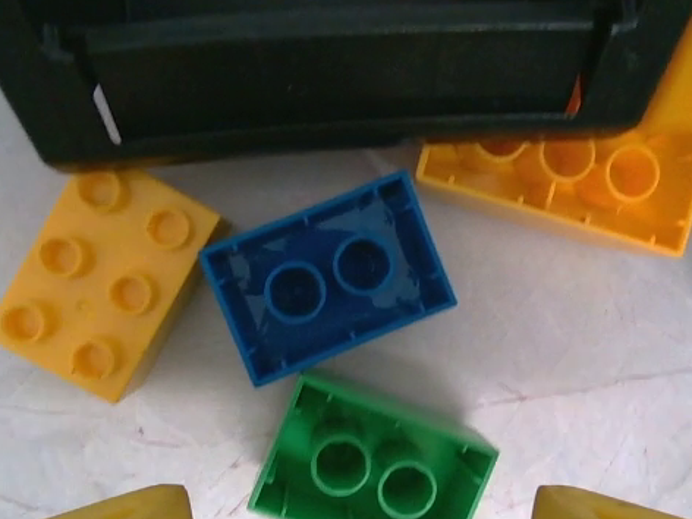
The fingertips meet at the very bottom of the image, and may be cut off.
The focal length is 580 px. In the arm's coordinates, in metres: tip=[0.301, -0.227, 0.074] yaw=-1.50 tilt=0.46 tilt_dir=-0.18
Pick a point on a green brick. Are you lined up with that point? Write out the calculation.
Green brick: at (368, 469)
Spot straight below the gripper: (341, 455)
Gap right in the picture: about 0.006 m
Gap up in the picture: about -0.002 m
Picture right, in the arm's axes = (cos(yaw), sin(yaw)) = (cos(-1.50), sin(-1.50)) = (0.071, -0.997)
Picture up, in the arm's axes = (-sin(yaw), cos(yaw)) = (0.997, 0.071)
Move = gap right * picture right + gap up * picture up = 0.006 * (0.071, -0.997) + (-0.002) * (0.997, 0.071) = (-0.002, -0.006) m
Goal = tip + move = (0.301, -0.227) + (-0.002, -0.006) = (0.299, -0.233) m
Length of the move = sqrt((-0.002)^2 + (-0.006)^2) = 0.006 m
Lined up (within 0.02 m)? 0.006 < 0.02, so yes
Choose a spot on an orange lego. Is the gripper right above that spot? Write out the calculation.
Orange lego: at (97, 293)
Spot straight below the gripper: (341, 455)
Gap right in the picture: about -0.052 m
Gap up in the picture: about 0.037 m
Picture right, in the arm's axes = (cos(yaw), sin(yaw)) = (cos(-1.50), sin(-1.50)) = (0.071, -0.997)
Picture up, in the arm's axes = (-sin(yaw), cos(yaw)) = (0.997, 0.071)
Move = gap right * picture right + gap up * picture up = -0.052 * (0.071, -0.997) + 0.037 * (0.997, 0.071) = (0.033, 0.054) m
Goal = tip + move = (0.301, -0.227) + (0.033, 0.054) = (0.334, -0.173) m
Length of the move = sqrt(0.033^2 + 0.054^2) = 0.063 m
Lined up (within 0.02 m)? 0.063 >= 0.02, so no
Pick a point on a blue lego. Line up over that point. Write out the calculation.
Blue lego: at (339, 274)
Spot straight below the gripper: (341, 455)
Gap right in the picture: about 0.000 m
Gap up in the picture: about 0.040 m
Picture right, in the arm's axes = (cos(yaw), sin(yaw)) = (cos(-1.50), sin(-1.50)) = (0.071, -0.997)
Picture up, in the arm's axes = (-sin(yaw), cos(yaw)) = (0.997, 0.071)
Move = gap right * picture right + gap up * picture up = 0.000 * (0.071, -0.997) + 0.040 * (0.997, 0.071) = (0.040, 0.003) m
Goal = tip + move = (0.301, -0.227) + (0.040, 0.003) = (0.341, -0.224) m
Length of the move = sqrt(0.040^2 + 0.003^2) = 0.040 m
Lined up already (within 0.02 m)? 0.040 >= 0.02, so no
